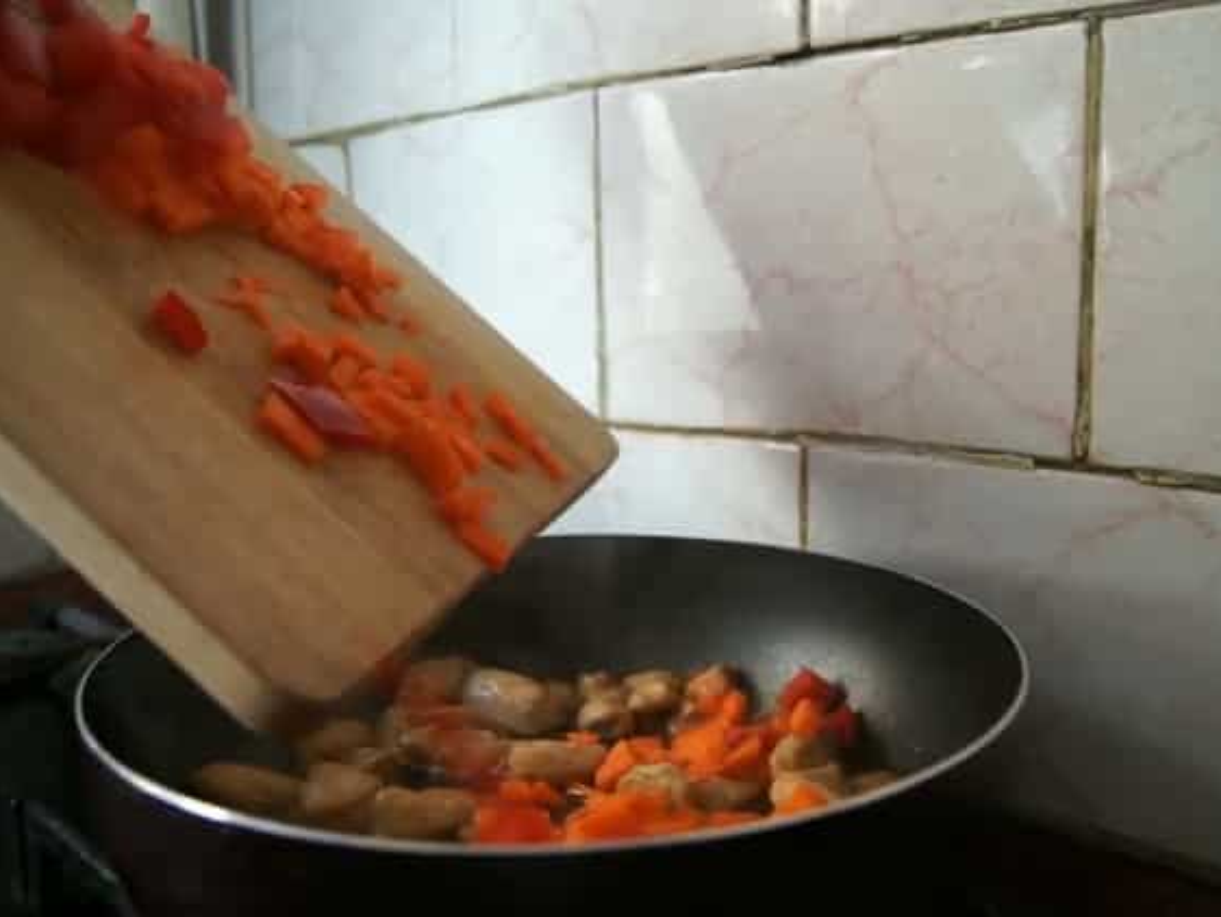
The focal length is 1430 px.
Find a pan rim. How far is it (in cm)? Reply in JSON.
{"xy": [550, 848], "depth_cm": 33.4}
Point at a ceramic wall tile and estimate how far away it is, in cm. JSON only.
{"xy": [1176, 655], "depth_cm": 45.9}
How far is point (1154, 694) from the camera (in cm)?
46.5
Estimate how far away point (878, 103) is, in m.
0.499
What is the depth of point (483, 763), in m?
0.494
